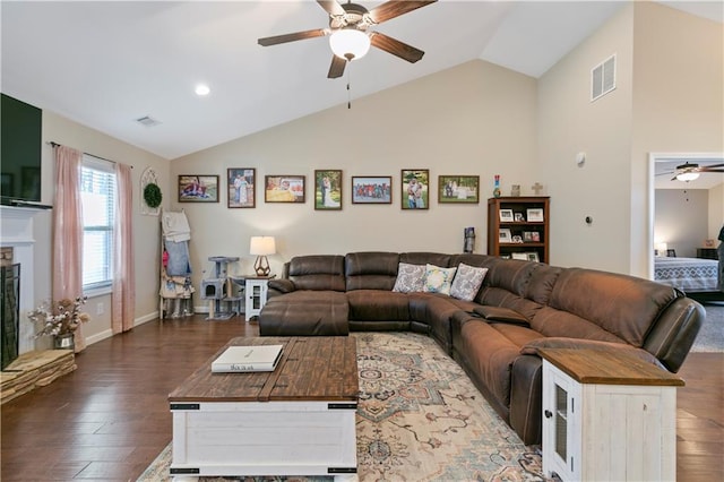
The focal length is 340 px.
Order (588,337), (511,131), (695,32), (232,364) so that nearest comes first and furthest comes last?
(232,364) < (588,337) < (695,32) < (511,131)

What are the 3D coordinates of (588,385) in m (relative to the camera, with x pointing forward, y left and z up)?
(1.46, -0.97, -0.62)

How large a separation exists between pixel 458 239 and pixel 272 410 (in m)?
4.29

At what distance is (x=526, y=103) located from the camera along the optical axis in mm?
5332

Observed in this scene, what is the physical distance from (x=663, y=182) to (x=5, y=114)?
10415 mm

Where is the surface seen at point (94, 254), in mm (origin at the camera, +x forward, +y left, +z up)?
(4113, 3221, -157)

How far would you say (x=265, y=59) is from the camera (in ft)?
11.7

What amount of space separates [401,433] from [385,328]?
218 centimetres

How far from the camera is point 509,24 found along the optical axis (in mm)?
4230

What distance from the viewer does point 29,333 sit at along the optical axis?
124 inches

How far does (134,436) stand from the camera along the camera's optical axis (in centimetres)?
213

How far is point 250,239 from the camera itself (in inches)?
213

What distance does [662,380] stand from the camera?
1.44 metres

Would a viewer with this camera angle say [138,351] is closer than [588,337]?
No

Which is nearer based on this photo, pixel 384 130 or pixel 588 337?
pixel 588 337

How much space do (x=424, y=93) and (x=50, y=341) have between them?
220 inches

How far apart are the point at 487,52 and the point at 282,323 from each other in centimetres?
476

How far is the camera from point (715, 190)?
743 centimetres

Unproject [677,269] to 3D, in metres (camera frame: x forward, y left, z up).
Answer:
(5.77, -5.32, -0.49)

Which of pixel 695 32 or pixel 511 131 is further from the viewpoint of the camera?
pixel 511 131

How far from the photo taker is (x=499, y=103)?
5332mm

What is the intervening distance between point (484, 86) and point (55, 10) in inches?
200

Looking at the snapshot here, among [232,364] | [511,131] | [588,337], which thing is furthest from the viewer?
[511,131]
